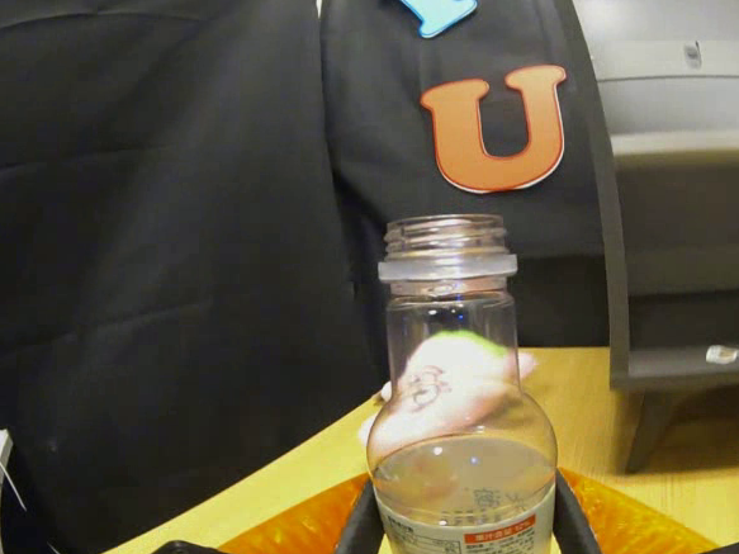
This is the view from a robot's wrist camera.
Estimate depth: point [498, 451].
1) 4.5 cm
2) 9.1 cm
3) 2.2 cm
2
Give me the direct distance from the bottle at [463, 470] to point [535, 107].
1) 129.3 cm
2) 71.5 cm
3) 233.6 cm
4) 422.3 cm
2
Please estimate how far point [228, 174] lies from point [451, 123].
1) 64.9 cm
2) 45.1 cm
2
